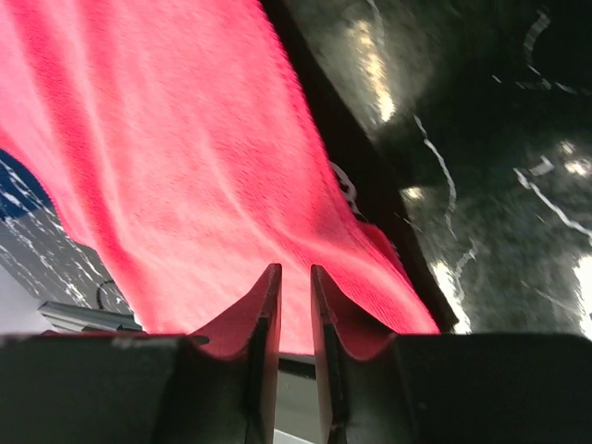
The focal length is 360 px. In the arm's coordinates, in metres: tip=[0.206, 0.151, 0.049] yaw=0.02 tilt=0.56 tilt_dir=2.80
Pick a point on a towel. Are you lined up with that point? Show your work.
Towel: pixel (157, 116)
Spot straight below the gripper: (323, 238)
Gap right in the picture ≈ -0.098 m
Gap up in the picture ≈ 0.038 m
Picture right, in the arm's axes = (cos(yaw), sin(yaw)) = (cos(0.02), sin(0.02)) = (1.000, 0.020)
Picture up, in the arm's axes = (-sin(yaw), cos(yaw)) = (-0.020, 1.000)
Move = gap right · picture right + gap up · picture up = -0.098 · (1.000, 0.020) + 0.038 · (-0.020, 1.000) = (-0.099, 0.036) m
Target = tip + move = (0.206, 0.151) + (-0.099, 0.036) = (0.107, 0.187) m
Distance to move = √((-0.099)² + 0.036²) = 0.105 m
Lined up (within 0.02 m)? 0.105 ≥ 0.02, so no
